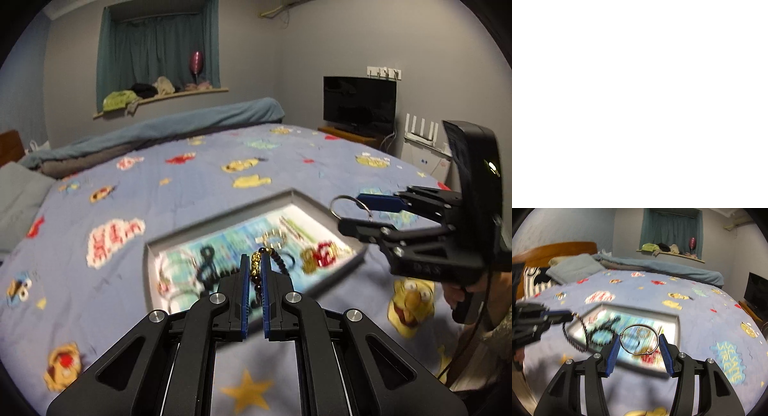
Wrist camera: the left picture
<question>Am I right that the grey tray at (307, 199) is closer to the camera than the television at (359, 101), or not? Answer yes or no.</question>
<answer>Yes</answer>
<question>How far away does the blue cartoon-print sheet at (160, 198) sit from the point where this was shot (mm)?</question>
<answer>Roughly 466 millimeters</answer>
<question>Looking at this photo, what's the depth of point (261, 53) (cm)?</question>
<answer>Roughly 198.1 centimeters</answer>
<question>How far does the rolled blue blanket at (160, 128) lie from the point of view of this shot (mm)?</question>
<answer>Roughly 978 millimeters</answer>
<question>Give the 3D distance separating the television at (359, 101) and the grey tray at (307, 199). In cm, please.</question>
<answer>Roughly 142.6 centimeters</answer>
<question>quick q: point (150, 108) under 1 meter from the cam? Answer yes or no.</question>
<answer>No</answer>
